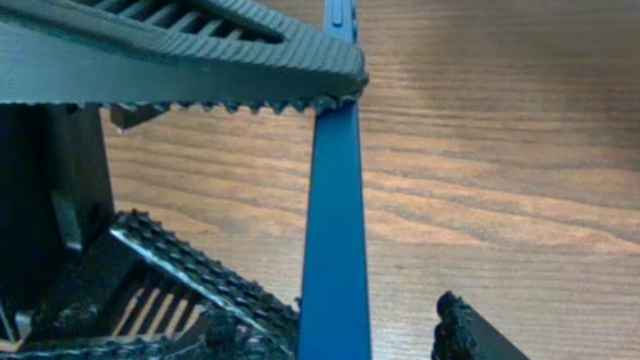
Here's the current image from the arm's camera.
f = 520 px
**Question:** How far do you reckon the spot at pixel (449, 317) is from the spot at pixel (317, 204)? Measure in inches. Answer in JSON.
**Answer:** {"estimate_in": 1.2}

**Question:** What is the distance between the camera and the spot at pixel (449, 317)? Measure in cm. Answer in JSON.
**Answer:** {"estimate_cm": 8.9}

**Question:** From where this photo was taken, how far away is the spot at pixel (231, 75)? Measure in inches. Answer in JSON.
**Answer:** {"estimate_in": 3.2}

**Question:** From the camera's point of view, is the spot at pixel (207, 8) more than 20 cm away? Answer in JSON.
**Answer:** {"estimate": false}

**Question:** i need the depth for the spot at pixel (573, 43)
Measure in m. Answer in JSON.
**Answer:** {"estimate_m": 0.347}

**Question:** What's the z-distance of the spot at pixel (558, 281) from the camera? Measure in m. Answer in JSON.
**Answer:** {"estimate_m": 0.321}

